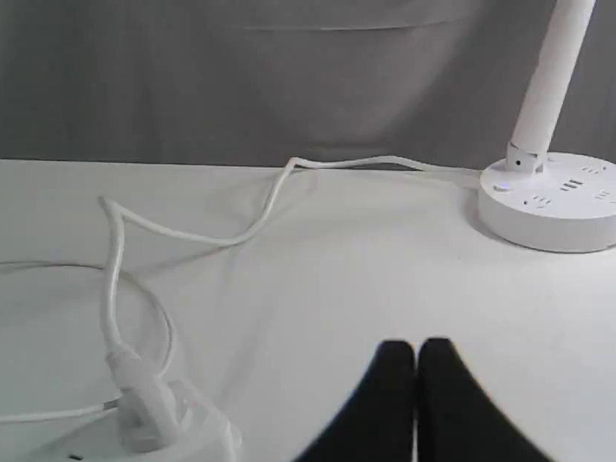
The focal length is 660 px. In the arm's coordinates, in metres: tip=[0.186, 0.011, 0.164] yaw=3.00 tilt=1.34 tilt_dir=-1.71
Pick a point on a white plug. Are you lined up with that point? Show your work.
White plug: at (143, 407)
Spot straight below the gripper: below the picture
Error right in the picture ~ -0.132 m
Error up in the picture ~ 0.144 m
Picture right, in the arm's axes = (cos(yaw), sin(yaw)) = (cos(3.00), sin(3.00)) = (-0.990, 0.141)
Picture up, in the arm's axes = (-sin(yaw), cos(yaw)) = (-0.141, -0.990)
Move = error right * picture right + error up * picture up = -0.132 * (-0.990, 0.141) + 0.144 * (-0.141, -0.990) = (0.110, -0.161) m
Target = tip + move = (0.186, 0.011) + (0.110, -0.161) = (0.296, -0.150) m
Length of the move = sqrt(0.110**2 + (-0.161)**2) = 0.195 m
Lined up (within 0.02 m)? 0.195 >= 0.02, so no
